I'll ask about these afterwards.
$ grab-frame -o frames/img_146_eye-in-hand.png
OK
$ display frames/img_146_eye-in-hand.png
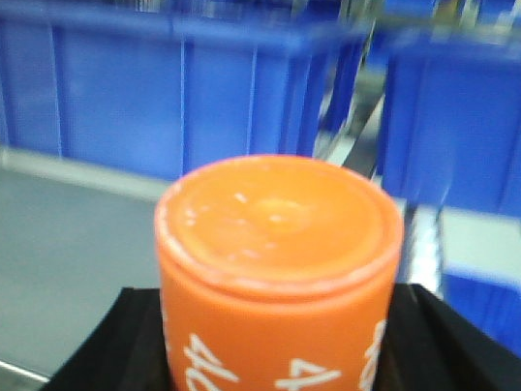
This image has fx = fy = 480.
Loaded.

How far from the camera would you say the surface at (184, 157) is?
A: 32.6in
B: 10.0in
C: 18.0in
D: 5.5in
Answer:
C: 18.0in
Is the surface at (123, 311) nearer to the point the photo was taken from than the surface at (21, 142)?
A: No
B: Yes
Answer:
B: Yes
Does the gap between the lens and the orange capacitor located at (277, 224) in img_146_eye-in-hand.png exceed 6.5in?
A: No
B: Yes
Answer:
A: No
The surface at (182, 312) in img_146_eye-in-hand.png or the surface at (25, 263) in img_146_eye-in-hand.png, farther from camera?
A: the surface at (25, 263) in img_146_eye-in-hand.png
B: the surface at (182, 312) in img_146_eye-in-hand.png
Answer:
A: the surface at (25, 263) in img_146_eye-in-hand.png
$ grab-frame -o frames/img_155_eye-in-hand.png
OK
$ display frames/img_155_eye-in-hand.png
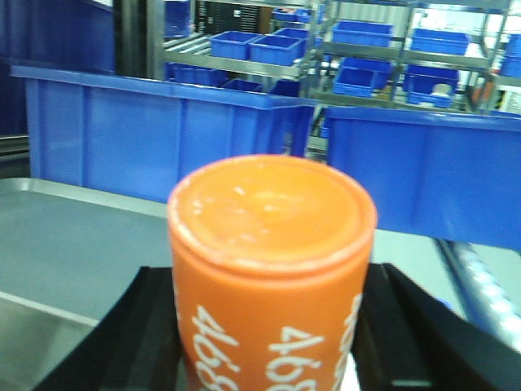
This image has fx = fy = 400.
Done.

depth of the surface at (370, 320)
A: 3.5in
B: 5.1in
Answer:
A: 3.5in
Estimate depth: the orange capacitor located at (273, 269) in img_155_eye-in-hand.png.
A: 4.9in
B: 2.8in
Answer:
B: 2.8in
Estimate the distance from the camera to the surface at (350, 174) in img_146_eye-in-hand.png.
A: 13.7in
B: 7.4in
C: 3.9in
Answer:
C: 3.9in
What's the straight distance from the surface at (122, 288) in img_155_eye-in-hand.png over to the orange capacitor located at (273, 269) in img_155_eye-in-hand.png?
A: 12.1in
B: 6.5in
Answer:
A: 12.1in
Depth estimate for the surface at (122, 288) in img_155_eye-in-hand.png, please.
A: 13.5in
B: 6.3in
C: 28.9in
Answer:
A: 13.5in
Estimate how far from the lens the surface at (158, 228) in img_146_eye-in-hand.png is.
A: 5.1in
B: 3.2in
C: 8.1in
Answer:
B: 3.2in
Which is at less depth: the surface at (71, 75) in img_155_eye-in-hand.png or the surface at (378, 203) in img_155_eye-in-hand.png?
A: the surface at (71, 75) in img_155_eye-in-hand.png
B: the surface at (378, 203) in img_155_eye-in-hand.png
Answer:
A: the surface at (71, 75) in img_155_eye-in-hand.png
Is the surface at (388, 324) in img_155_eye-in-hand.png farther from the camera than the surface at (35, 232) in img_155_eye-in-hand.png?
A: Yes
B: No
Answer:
B: No
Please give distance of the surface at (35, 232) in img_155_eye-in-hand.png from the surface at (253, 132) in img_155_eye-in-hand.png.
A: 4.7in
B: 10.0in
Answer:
B: 10.0in
